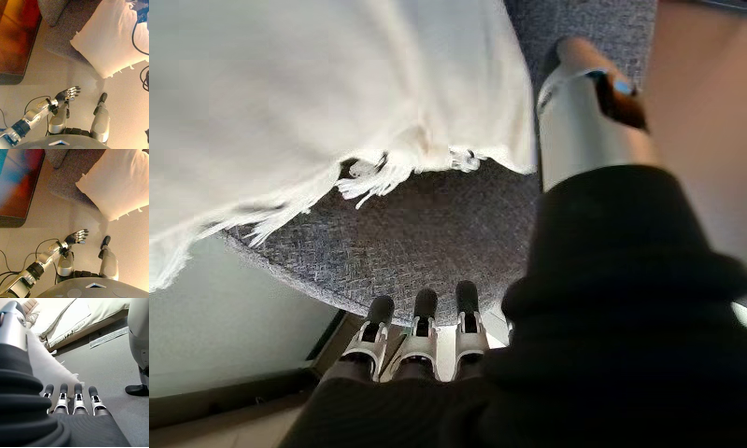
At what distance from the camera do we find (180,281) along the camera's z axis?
753 mm
